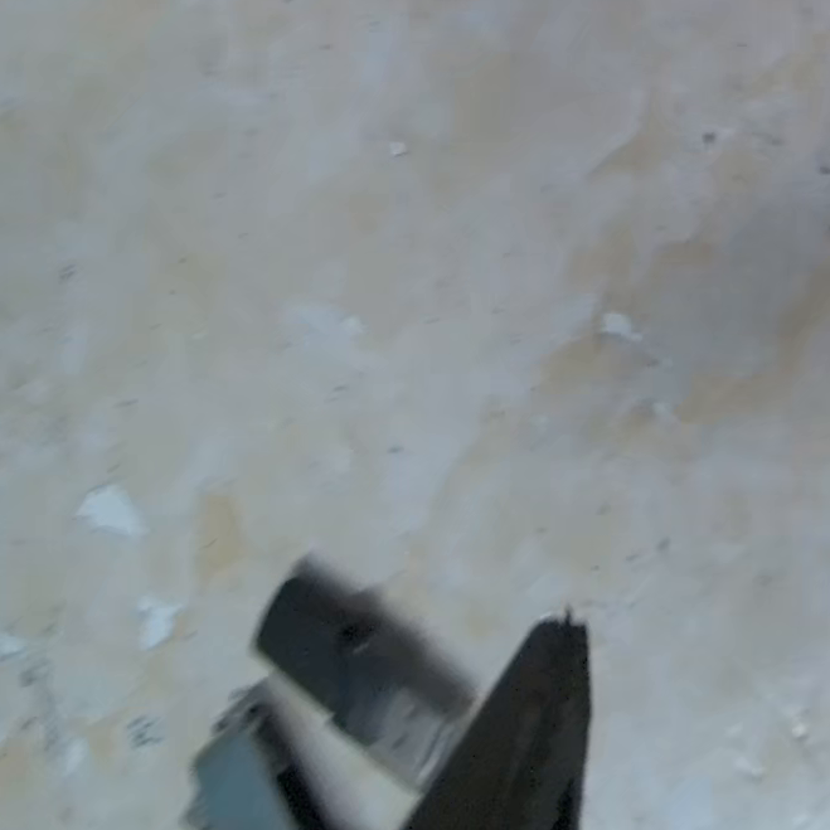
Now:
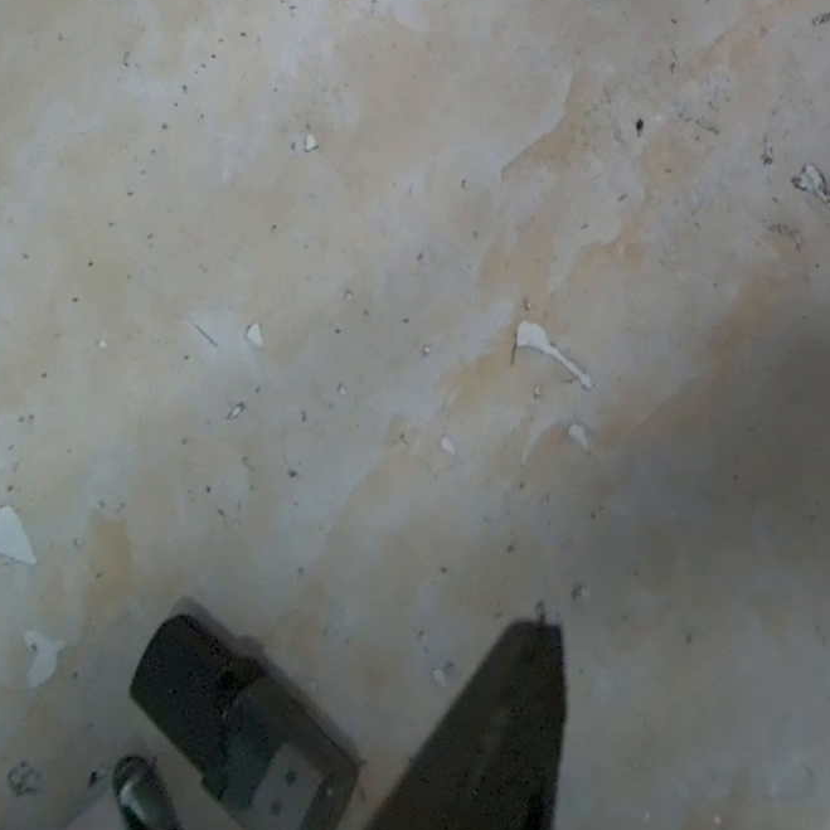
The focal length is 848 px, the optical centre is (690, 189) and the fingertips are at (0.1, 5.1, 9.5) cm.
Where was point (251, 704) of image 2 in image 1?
[368, 654]
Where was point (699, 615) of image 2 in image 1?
[774, 561]
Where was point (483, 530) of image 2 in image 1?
[577, 495]
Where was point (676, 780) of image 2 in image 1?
[758, 700]
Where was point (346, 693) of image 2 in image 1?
[455, 640]
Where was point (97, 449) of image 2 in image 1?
[200, 430]
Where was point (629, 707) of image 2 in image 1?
[712, 643]
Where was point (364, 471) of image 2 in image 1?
[463, 445]
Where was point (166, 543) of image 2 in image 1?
[274, 514]
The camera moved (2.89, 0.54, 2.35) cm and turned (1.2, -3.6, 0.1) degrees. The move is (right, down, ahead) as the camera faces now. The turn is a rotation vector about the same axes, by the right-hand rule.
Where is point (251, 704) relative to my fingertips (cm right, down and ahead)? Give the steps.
Same point in image 1: (368, 654)
Lens distortion: small
With the camera's turn undone = (368, 654) rotated by (-1.2, 3.6, -0.1) degrees = (425, 668)
Shift in x = 425 - 251 = 174 px
Pixels from centre = 425 - 690 = -265 px
Depth = (focal length · move right - pixels from centre · move ahead) / shift = (848 · 2.89 - (-265) · 2.35) / 174 = (2450.72 - (-622.75)) / 174 = 3073.47 / 174 = 17.7 cm
Right of the camera ≈ -9.3 cm
Down from the camera ≈ 10.1 cm
Offset = (right, down, depth) - fingertips = (-9.3, 10.1, 17.7) - (0.1, 5.1, 9.5) = (-9.4, 5.0, 8.2) cm
Between the fingers? no
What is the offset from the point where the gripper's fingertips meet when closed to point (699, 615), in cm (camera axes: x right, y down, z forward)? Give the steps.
Same point in image 1: (774, 561)
Lens distortion: small
With the camera's turn undone = (774, 561) rotated by (-1.2, 3.6, -0.1) degrees = (830, 585)
Shift in x = 830 - 699 = 131 px
Pixels from centre = 830 - 690 = 140 px
Depth = (focal length · move right - pixels from centre · move ahead) / shift = (848 · 2.89 - 140 · 2.35) / 131 = (2450.72 - 329) / 131 = 2121.72 / 131 = 16.2 cm
Right of the camera ≈ 0.2 cm
Down from the camera ≈ 7.6 cm
Offset = (right, down, depth) - fingertips = (0.2, 7.6, 16.2) - (0.1, 5.1, 9.5) = (0.1, 2.5, 6.7) cm
Between the fingers? no
